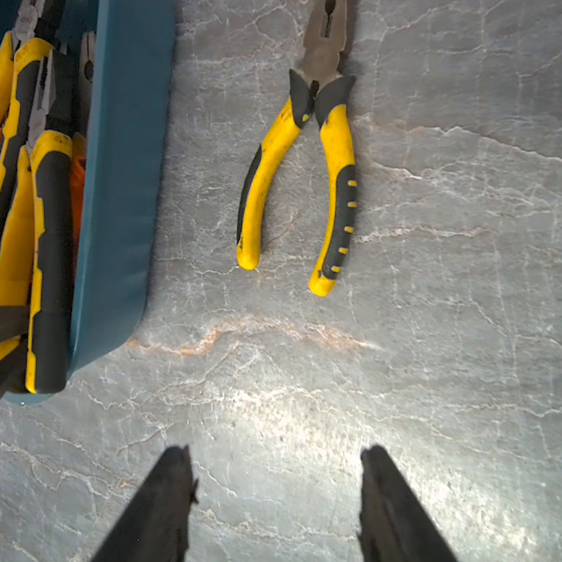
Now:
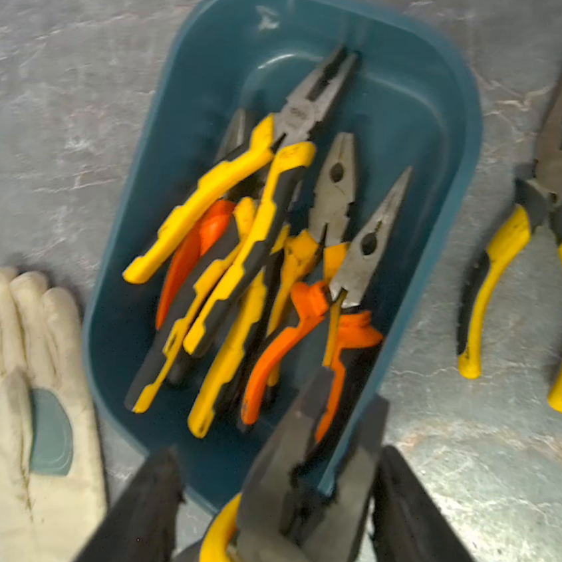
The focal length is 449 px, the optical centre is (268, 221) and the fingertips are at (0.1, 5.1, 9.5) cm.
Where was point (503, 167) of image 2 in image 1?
[286, 61]
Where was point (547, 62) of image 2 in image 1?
out of view
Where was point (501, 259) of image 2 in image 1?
[269, 150]
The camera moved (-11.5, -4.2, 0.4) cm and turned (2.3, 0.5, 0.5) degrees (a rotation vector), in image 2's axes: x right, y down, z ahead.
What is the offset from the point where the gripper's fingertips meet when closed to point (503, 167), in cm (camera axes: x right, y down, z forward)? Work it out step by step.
Match in image 1: (286, 61)
Lens distortion: small
With the camera's turn undone = (286, 61) rotated by (-2.3, -0.5, -0.5) degrees = (281, 81)
Parallax in x = 281 − 503 = -222 px
Pixels from centre = 281 − 268 = 13 px
Depth = (focal length × move right − pixels from centre × move ahead) / parallax = (449 × (-11.5) − 13 × 0.4) / (-222) = (-5163.5 − 5.2) / (-222) = -5168.7 / (-222) = 23.3 cm
Right of the camera ≈ 12.2 cm
Down from the camera ≈ -2.6 cm
From the fingertips = (right, down, depth) − fingertips = (12.2, -2.6, 23.3) − (0.1, 5.1, 9.5) = (12.1, -7.7, 13.8) cm
Would the fingertips close on that exact spot? no
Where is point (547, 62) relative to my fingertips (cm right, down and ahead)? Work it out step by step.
Match in image 1: out of view, so can't triangulate
Estimated depth ≈ 22.4 cm
Right of the camera ≈ 14.0 cm
Down from the camera ≈ -7.4 cm
From the fingertips = (right, down, depth) − fingertips = (14.0, -7.4, 22.4) − (0.1, 5.1, 9.5) = (13.9, -12.5, 12.9) cm
Would the fingertips close on that exact spot? no
